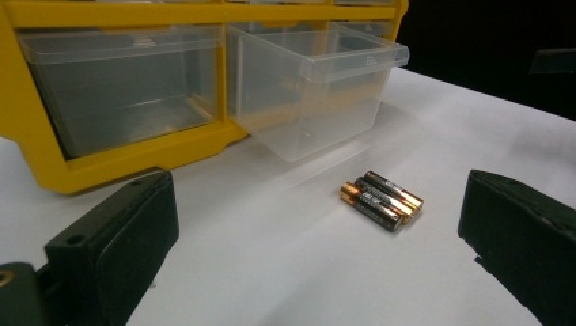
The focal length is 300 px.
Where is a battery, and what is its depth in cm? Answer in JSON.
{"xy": [360, 200], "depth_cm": 22.1}
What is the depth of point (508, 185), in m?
0.077
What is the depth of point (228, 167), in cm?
25.0
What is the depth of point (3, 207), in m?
0.187
